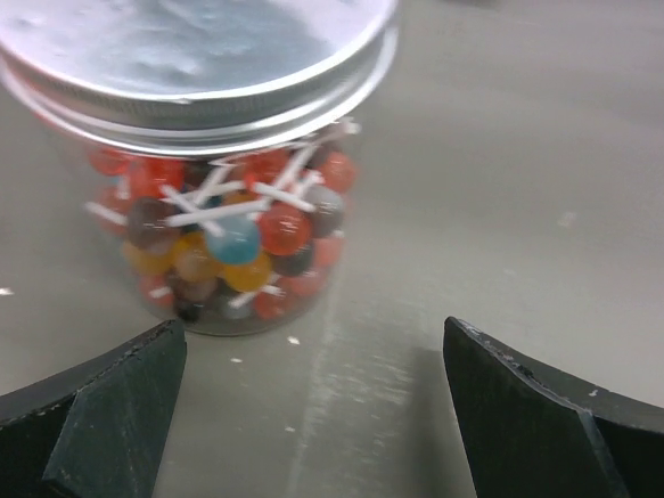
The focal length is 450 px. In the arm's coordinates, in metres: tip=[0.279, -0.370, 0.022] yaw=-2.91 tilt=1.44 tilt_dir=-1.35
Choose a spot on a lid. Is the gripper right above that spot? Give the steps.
Lid: at (147, 76)
Spot straight below the gripper: (310, 344)
Gap right in the image ≈ -0.031 m
Gap up in the image ≈ 0.003 m
Image right, in the arm's axes = (cos(yaw), sin(yaw)) = (cos(-2.91), sin(-2.91)) = (-0.973, -0.230)
Image up, in the arm's axes = (-sin(yaw), cos(yaw)) = (0.230, -0.973)
Move = gap right × image right + gap up × image up = -0.031 × (-0.973, -0.230) + 0.003 × (0.230, -0.973) = (0.031, 0.004) m
New position = tip + move = (0.279, -0.370) + (0.031, 0.004) = (0.310, -0.366) m
Distance to move = √(0.031² + 0.004²) = 0.031 m
Lined up (within 0.02 m)? 0.031 ≥ 0.02, so no
